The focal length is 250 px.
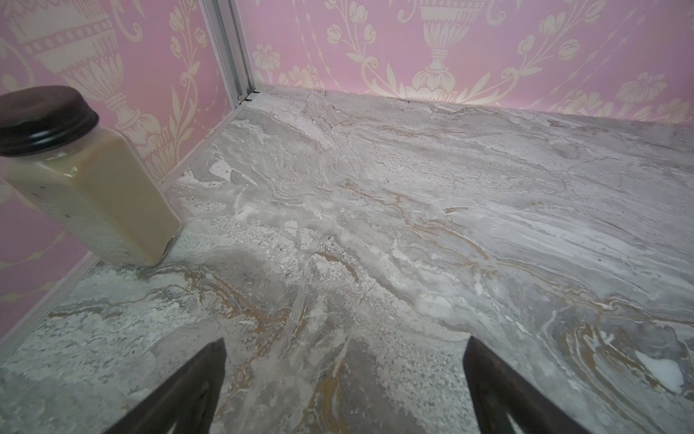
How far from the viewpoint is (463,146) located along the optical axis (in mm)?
291

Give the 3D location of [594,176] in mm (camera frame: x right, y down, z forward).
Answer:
(258, -40, 259)

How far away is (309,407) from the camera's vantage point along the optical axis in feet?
0.428

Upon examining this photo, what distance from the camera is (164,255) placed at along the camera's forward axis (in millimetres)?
188

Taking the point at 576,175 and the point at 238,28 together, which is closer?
the point at 576,175

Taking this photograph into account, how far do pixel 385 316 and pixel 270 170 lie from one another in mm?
177

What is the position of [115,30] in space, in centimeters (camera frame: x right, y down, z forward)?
(-23.1, -17.4, 23.8)

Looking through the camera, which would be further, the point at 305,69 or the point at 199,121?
the point at 305,69

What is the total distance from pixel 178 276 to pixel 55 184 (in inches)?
3.23

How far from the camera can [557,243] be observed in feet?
0.664

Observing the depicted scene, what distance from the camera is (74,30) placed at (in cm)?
20.8

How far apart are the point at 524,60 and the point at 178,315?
1.586 feet

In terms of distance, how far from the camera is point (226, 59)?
15.18 inches

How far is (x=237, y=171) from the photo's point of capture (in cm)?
25.5

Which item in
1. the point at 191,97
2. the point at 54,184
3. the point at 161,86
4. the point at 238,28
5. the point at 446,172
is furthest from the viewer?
the point at 238,28

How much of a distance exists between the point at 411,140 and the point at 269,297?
0.754 feet

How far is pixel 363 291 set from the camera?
17.2 cm
